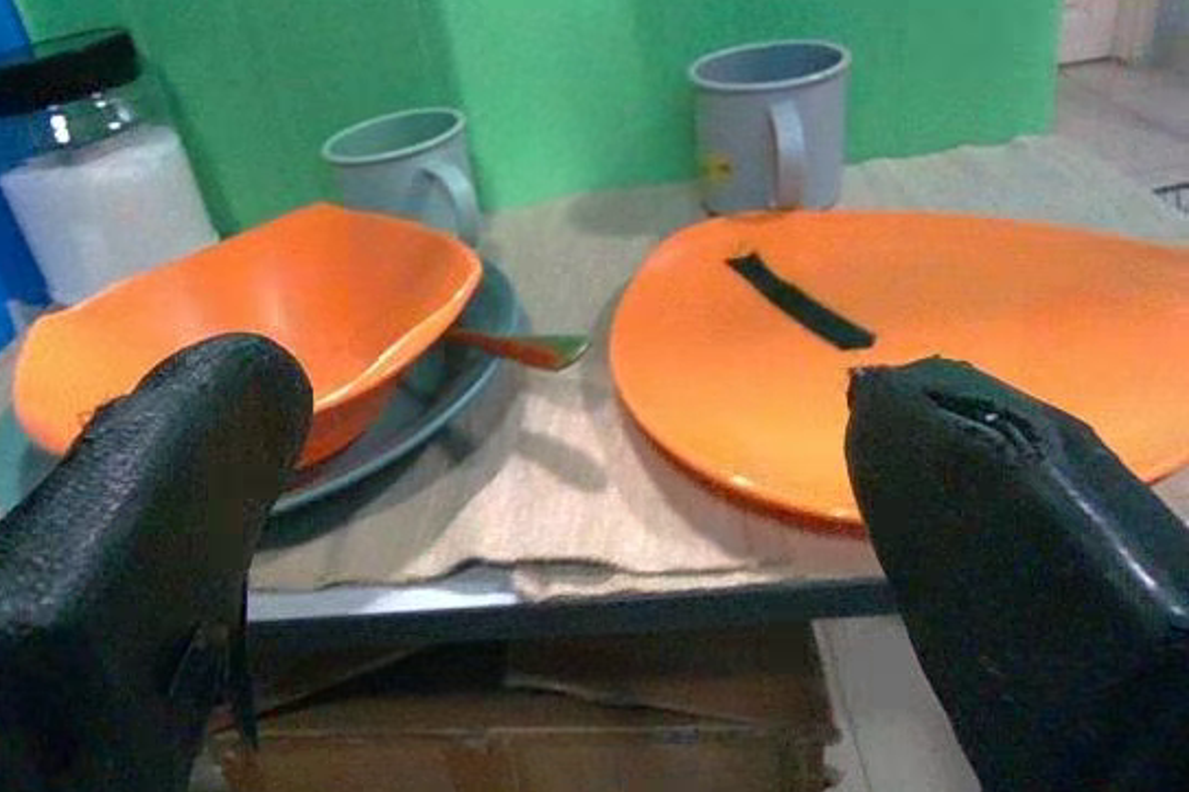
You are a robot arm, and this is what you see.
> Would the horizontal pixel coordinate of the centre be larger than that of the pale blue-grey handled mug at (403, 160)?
yes
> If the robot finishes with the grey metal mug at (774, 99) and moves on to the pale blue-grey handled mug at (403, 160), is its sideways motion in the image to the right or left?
left
